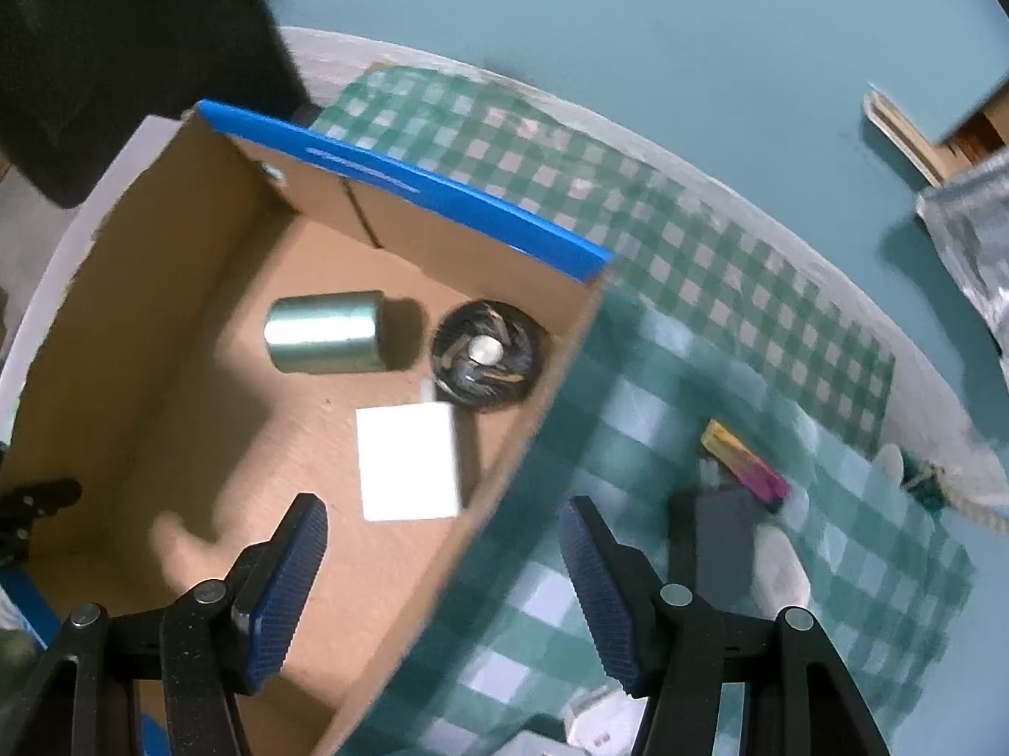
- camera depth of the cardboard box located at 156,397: 26.8cm
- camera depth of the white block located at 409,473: 22.2cm
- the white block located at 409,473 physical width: 5.0cm
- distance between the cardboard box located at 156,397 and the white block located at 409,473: 18.9cm
